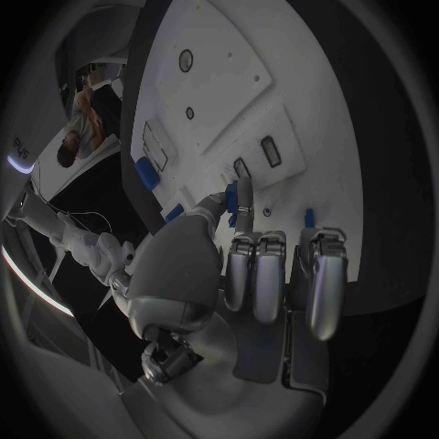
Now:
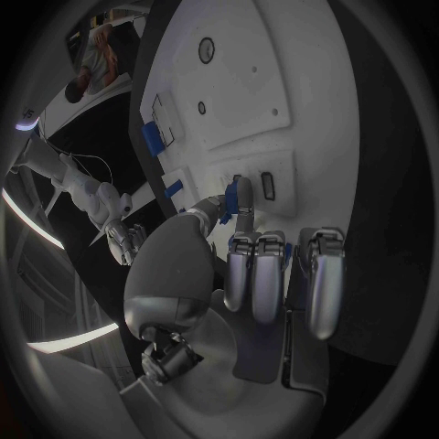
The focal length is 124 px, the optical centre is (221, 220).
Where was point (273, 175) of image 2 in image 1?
[273, 135]
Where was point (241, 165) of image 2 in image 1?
[239, 146]
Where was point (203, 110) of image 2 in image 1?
[191, 114]
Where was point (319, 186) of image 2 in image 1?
[317, 125]
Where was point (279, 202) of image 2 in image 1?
[286, 162]
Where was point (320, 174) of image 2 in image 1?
[313, 113]
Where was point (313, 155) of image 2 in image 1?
[301, 100]
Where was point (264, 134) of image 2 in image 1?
[253, 106]
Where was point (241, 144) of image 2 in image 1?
[234, 129]
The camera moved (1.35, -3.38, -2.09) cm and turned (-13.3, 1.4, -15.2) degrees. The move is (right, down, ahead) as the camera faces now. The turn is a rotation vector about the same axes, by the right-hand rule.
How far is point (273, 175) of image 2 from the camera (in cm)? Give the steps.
Same point in image 1: (273, 135)
Lens distortion: too large to triangulate
Depth ~ 10.2 cm
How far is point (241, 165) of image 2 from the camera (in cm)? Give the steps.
Same point in image 1: (239, 146)
Lens distortion: too large to triangulate
Depth ~ 12.3 cm
